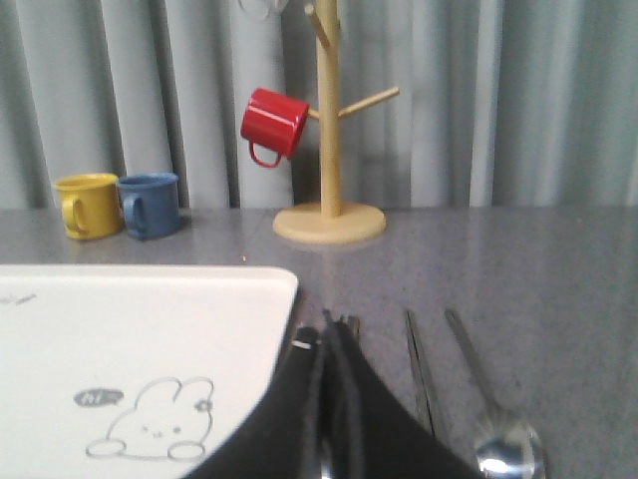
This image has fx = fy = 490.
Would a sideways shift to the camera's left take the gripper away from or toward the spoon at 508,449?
away from
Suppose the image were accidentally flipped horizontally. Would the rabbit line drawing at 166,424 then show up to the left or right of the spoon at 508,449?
right
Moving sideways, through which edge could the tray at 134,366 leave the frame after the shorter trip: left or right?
left
